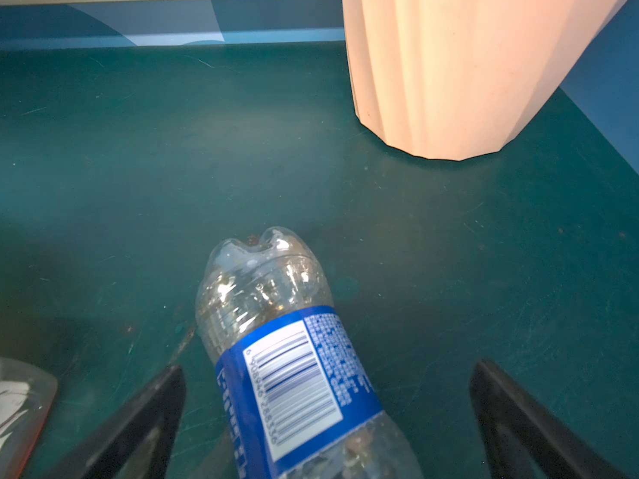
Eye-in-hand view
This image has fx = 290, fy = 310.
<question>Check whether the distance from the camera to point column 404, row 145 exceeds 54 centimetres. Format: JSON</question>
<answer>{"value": false}</answer>
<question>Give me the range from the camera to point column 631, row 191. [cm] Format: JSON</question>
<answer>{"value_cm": 21.6}</answer>
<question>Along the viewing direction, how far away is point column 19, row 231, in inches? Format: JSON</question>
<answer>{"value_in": 8.4}</answer>
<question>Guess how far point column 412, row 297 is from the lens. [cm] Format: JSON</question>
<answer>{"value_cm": 17.9}</answer>
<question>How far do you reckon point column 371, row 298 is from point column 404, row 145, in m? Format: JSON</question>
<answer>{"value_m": 0.123}</answer>
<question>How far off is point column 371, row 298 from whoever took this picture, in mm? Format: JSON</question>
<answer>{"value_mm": 179}</answer>
